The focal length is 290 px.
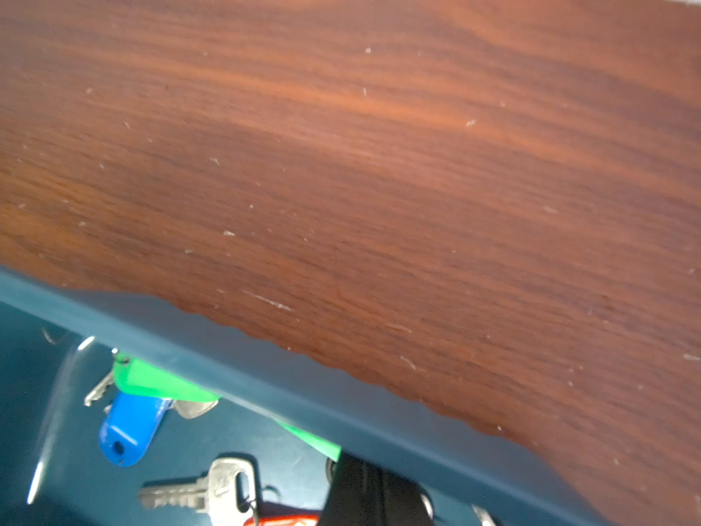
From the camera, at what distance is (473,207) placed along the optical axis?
127 millimetres

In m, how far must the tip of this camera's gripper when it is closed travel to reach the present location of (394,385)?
0.032

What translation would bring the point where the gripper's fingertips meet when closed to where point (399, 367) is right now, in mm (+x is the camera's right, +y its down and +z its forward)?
(18, -10, 29)

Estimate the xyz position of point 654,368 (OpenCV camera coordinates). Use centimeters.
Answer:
(11.9, 3.9, 11.2)

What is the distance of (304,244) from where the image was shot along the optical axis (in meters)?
0.134

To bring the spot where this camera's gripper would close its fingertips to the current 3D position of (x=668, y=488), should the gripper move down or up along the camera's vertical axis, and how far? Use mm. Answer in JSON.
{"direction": "down", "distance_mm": 28}

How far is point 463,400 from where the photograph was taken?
0.392ft

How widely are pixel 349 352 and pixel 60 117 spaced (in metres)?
0.186

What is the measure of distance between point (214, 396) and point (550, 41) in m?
0.206

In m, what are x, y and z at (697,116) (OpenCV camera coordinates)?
(0.146, -0.058, 0.121)

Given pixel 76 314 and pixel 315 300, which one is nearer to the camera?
pixel 76 314

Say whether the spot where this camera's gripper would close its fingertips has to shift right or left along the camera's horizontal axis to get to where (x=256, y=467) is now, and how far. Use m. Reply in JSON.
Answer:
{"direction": "left", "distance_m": 0.042}

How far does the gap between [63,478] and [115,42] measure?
0.199 m

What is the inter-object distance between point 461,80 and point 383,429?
0.139 m

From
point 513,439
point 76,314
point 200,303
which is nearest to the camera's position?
point 76,314

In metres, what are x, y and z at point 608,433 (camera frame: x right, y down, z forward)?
(0.100, 0.062, 0.112)

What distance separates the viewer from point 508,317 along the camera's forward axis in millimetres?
121

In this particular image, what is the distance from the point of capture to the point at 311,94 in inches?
5.57

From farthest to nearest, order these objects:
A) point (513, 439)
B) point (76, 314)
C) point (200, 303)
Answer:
point (200, 303) → point (513, 439) → point (76, 314)

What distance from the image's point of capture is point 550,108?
12.8cm

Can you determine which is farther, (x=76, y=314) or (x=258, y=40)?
(x=258, y=40)

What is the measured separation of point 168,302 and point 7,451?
0.086 m

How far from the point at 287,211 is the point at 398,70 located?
8.1 centimetres

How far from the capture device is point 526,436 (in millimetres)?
115

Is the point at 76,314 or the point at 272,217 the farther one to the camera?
the point at 272,217

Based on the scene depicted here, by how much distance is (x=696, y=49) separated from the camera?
0.123 metres

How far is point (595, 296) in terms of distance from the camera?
0.118 meters
